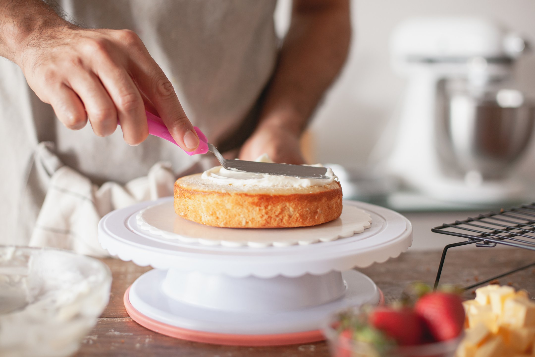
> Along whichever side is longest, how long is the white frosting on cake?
13 centimetres
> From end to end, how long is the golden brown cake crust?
15 centimetres
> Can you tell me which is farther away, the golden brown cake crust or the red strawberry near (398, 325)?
The golden brown cake crust
